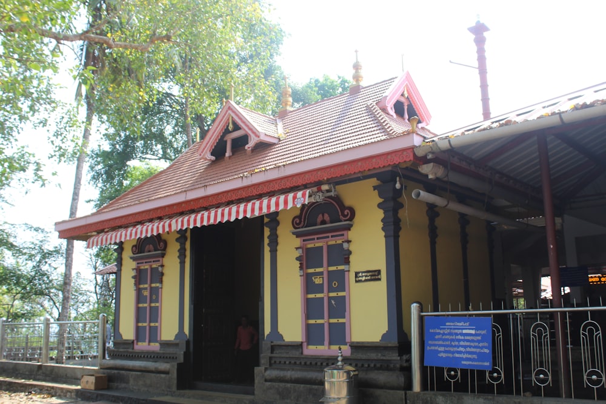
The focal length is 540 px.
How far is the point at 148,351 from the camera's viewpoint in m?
11.4

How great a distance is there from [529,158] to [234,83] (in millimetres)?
14067

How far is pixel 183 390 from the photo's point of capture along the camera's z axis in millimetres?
10336

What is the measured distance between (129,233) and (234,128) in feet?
10.0

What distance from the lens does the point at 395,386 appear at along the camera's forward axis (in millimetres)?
7312

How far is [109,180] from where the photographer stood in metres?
28.0

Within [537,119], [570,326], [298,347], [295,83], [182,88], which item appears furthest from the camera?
[295,83]

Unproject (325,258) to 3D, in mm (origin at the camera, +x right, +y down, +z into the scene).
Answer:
(356, 906, 8648)

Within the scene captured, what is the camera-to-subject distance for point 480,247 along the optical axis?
34.3 ft

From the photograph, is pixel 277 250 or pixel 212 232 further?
pixel 212 232

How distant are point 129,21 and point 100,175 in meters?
12.6

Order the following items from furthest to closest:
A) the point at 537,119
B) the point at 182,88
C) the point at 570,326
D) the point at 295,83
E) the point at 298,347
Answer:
the point at 295,83
the point at 182,88
the point at 570,326
the point at 298,347
the point at 537,119

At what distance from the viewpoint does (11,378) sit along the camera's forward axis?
46.6 feet

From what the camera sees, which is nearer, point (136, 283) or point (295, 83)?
point (136, 283)

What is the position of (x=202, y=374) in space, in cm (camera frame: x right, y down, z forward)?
(-202, 345, 1076)

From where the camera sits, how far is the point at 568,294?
13766mm

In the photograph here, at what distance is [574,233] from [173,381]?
9245 millimetres

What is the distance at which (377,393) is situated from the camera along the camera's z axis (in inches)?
290

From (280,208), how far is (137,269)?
552 centimetres

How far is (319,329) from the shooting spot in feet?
28.2

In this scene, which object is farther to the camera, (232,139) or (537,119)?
(232,139)

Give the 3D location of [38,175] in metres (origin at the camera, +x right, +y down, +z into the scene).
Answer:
(-8.11, -0.80, 16.48)

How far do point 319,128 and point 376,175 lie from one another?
2516 mm
